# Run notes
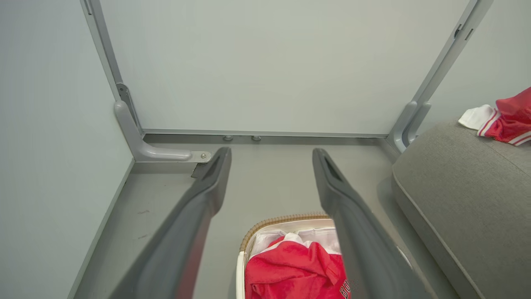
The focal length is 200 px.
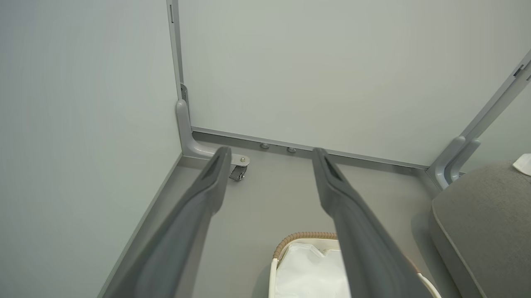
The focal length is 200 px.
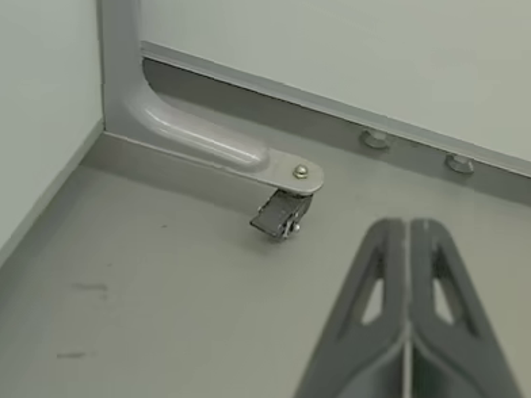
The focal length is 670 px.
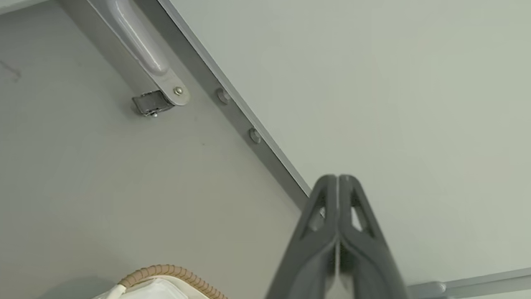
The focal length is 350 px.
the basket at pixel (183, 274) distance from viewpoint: 41 centimeters
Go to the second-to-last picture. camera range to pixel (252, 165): 64 centimeters
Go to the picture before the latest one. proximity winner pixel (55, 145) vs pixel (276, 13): pixel (55, 145)
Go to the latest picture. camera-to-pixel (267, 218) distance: 78 centimeters
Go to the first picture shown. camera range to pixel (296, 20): 52 centimeters
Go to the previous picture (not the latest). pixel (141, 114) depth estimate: 63 centimeters
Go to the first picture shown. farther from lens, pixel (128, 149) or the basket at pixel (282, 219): pixel (128, 149)
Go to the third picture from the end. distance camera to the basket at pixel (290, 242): 40 centimeters
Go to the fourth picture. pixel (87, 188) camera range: 53 centimeters
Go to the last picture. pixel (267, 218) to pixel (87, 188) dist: 37 centimeters
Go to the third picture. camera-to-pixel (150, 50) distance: 75 centimeters
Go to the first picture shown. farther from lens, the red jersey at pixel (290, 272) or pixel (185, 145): pixel (185, 145)
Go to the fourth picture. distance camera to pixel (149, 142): 63 centimeters
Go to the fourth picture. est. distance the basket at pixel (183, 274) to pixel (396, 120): 44 centimeters
